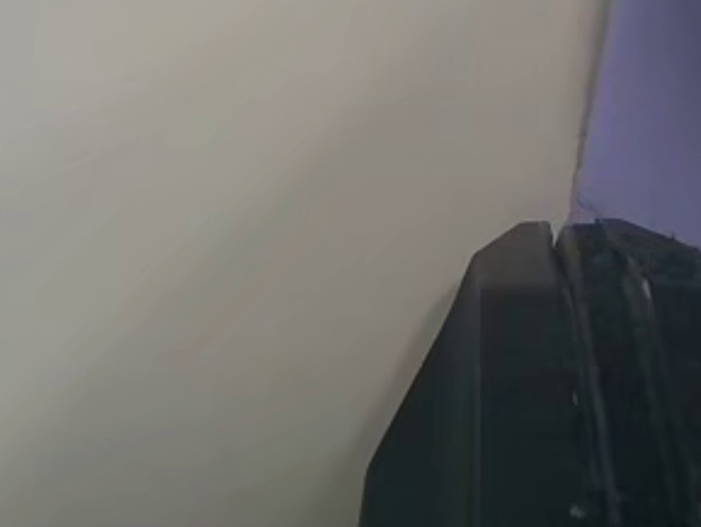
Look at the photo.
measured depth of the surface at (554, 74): 118mm
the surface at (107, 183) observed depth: 120mm
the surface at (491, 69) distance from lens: 121mm
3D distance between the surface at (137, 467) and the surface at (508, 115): 57mm
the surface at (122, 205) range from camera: 118mm
